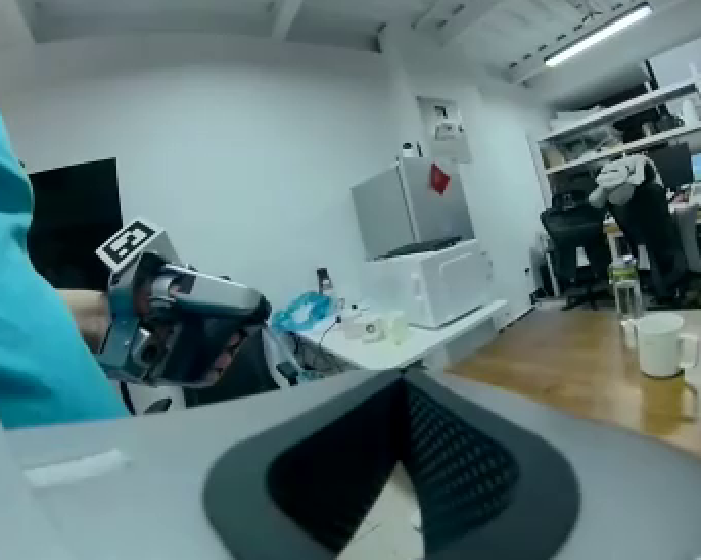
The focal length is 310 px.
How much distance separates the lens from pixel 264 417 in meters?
0.086

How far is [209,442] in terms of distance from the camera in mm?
73

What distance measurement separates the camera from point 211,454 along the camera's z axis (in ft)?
0.227

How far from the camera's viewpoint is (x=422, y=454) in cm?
10.6

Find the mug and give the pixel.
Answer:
(665, 350)

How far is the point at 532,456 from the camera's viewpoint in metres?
0.060

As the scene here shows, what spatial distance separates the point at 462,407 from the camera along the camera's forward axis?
8.6 cm

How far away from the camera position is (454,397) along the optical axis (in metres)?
0.093

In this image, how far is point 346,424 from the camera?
90 millimetres
